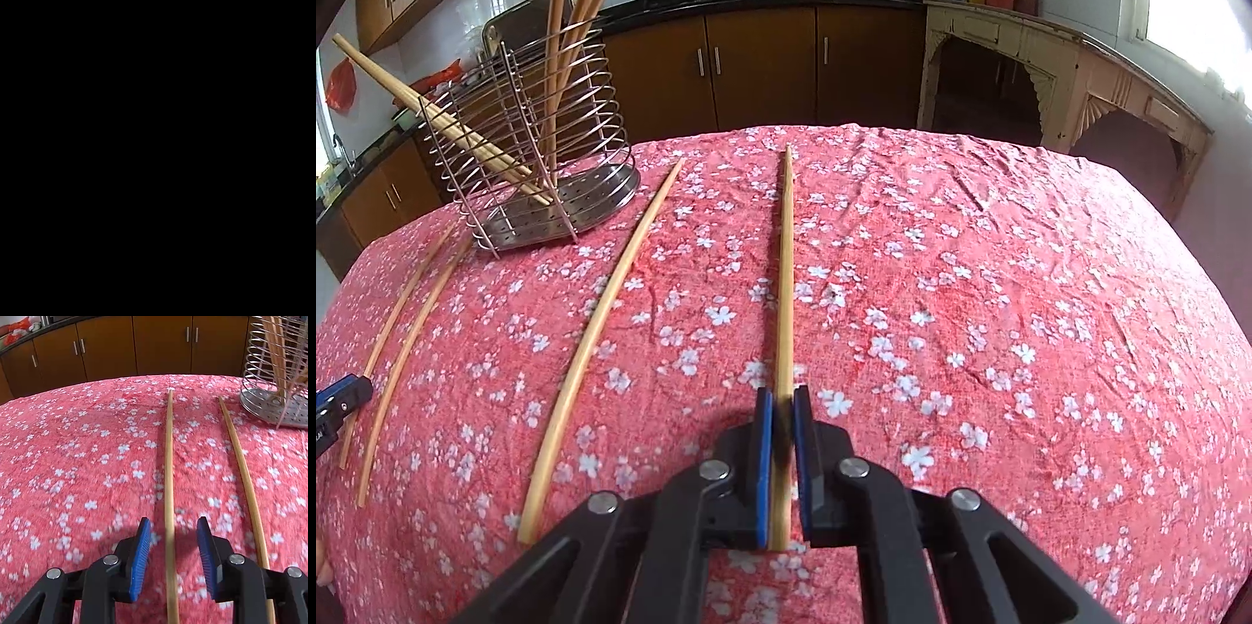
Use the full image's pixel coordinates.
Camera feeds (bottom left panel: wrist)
distance camera to the red cloth near (50, 465): 0.176 m
camera depth of the point at (210, 390): 0.249 m
lens-to-point at (152, 382) distance: 0.274 m
depth reading for the point at (228, 352): 1.068 m
the point at (197, 451) depth (from camera): 0.173 m
how much farther the point at (121, 512) is than the point at (270, 582): 0.076 m
